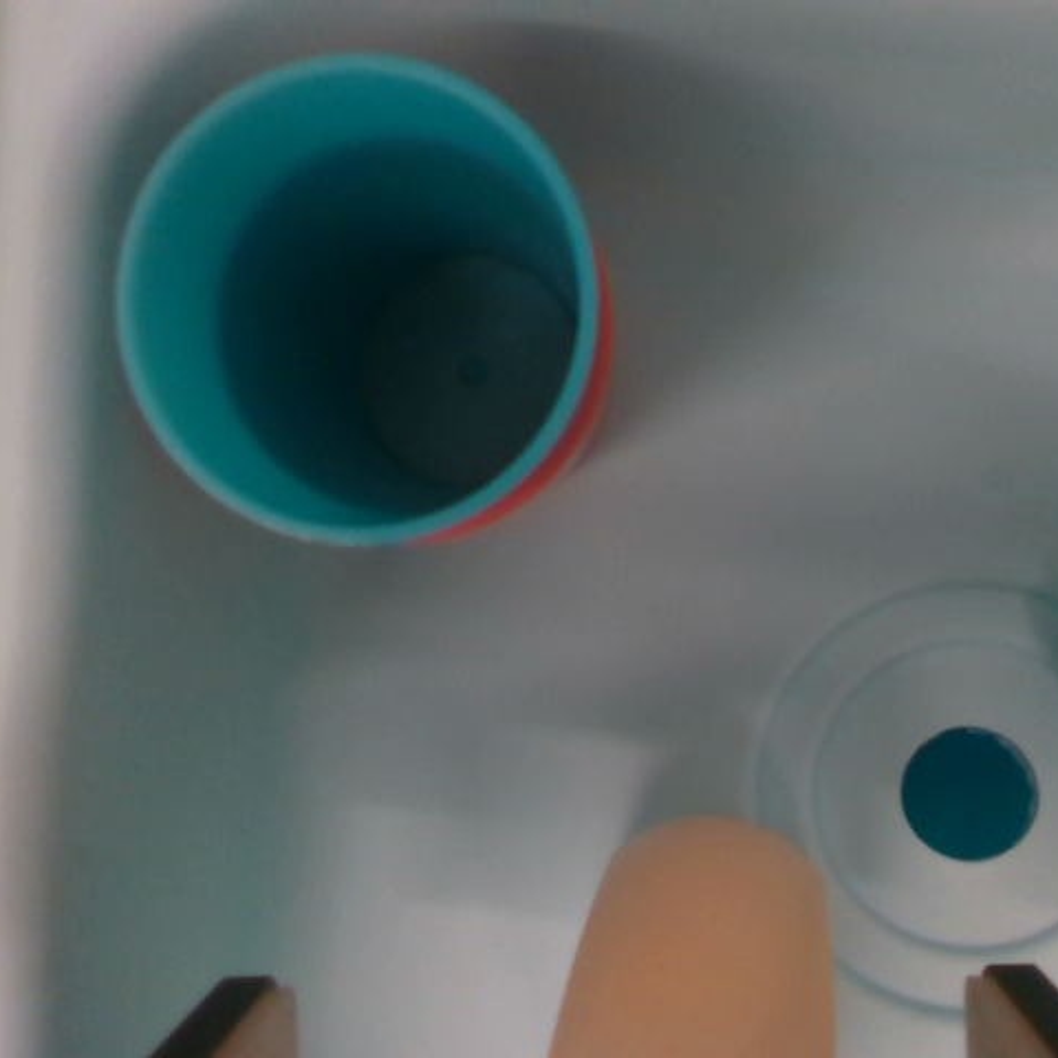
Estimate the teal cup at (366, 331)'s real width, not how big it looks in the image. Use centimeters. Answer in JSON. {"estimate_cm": 4.2}
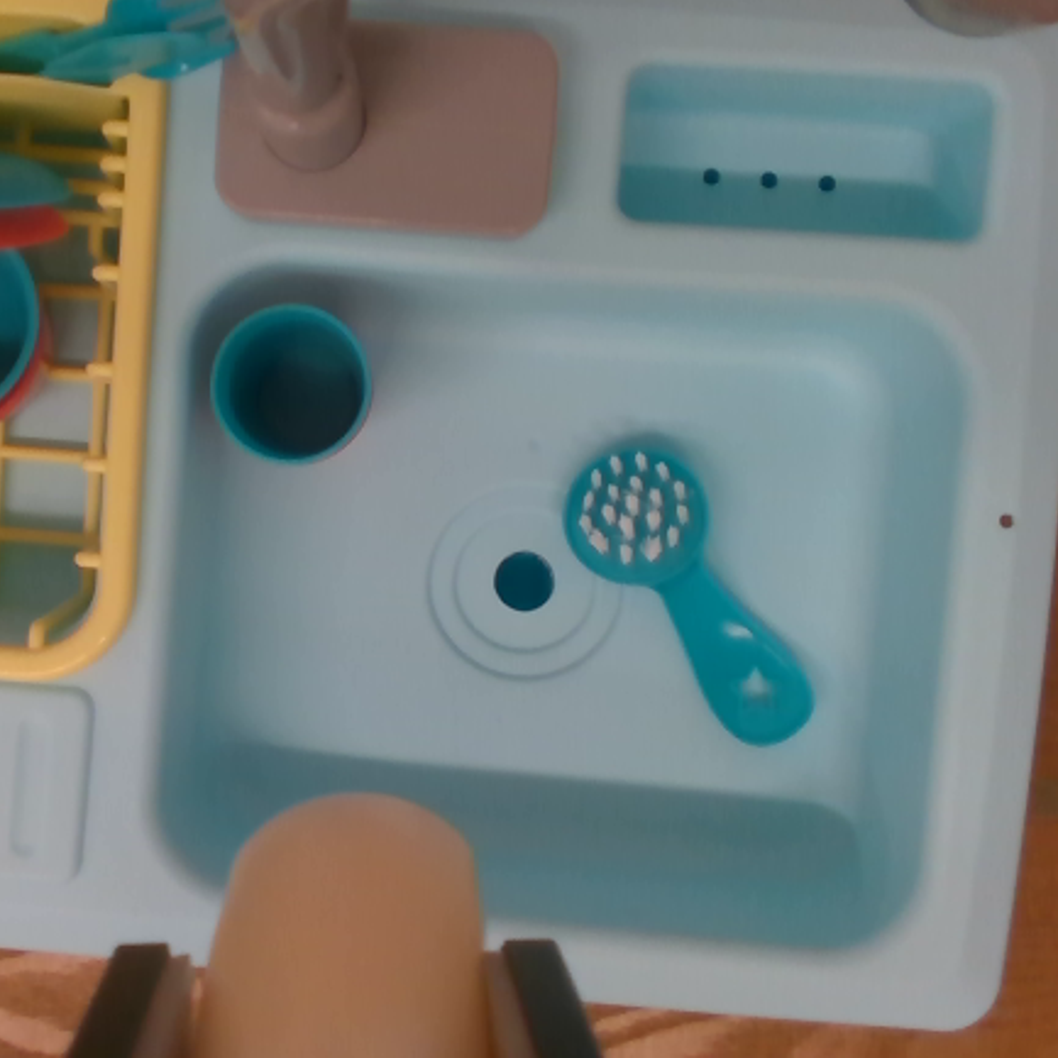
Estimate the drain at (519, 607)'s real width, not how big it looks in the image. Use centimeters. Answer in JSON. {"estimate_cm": 4.5}
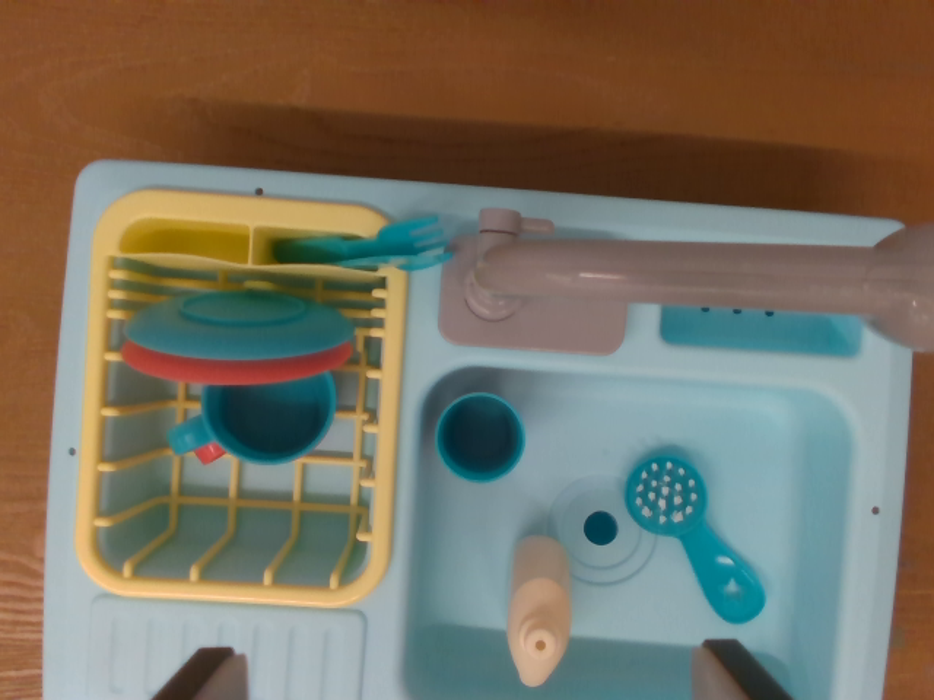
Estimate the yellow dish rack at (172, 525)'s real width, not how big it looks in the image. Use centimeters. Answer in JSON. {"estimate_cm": 14.1}
